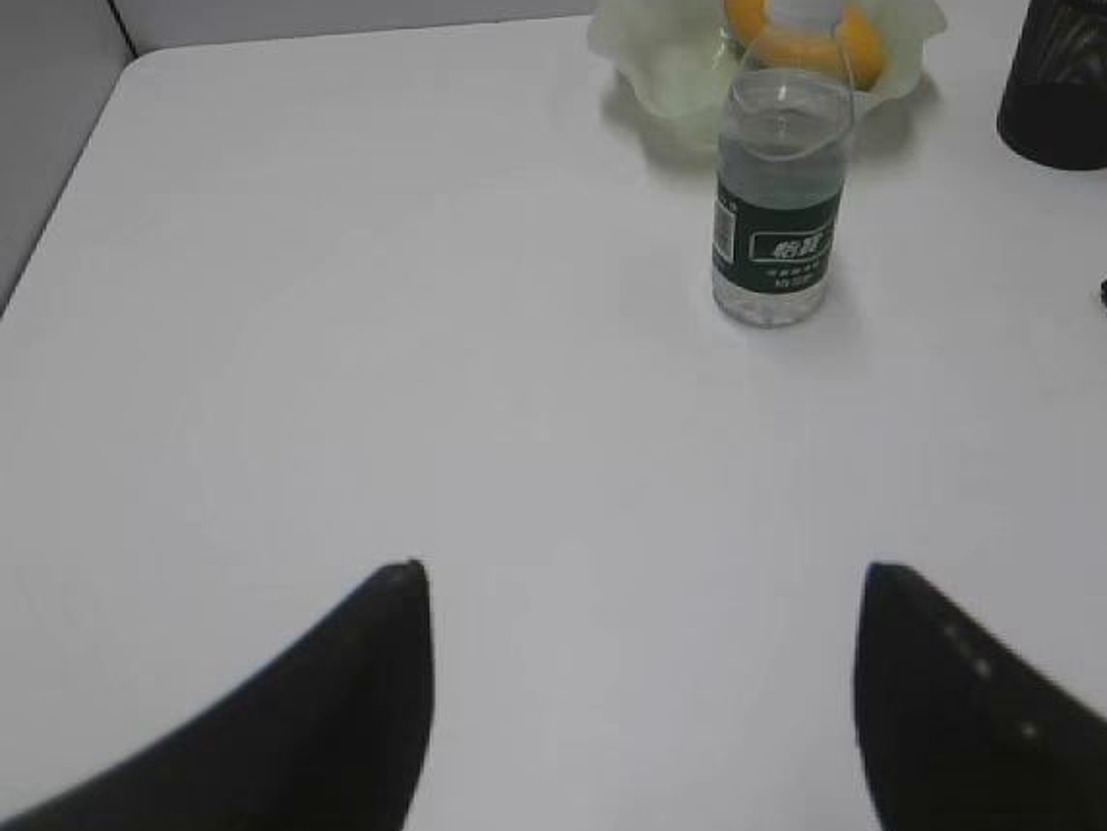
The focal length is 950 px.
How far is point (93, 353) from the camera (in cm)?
48.3
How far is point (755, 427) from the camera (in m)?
0.44
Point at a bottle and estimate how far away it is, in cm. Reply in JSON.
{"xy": [788, 111], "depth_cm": 39.4}
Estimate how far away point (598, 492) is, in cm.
41.7
